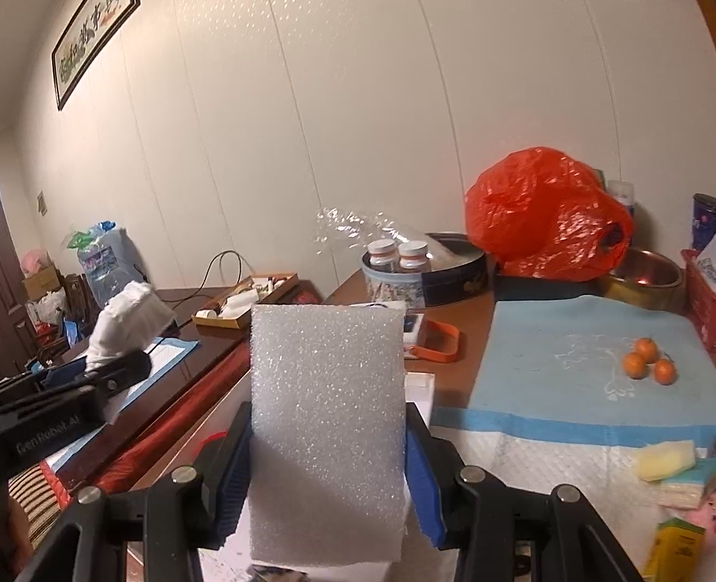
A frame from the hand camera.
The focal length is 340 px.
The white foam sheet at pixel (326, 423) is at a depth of 10.2 cm.
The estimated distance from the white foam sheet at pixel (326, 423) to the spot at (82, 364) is 18.1 cm.
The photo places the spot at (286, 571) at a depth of 17.9 cm.
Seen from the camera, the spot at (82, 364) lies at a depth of 16.4 cm.
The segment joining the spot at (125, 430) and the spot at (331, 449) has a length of 63.9 cm.
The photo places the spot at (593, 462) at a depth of 24.5 cm.
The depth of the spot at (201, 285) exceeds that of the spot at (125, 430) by 79.8 cm.
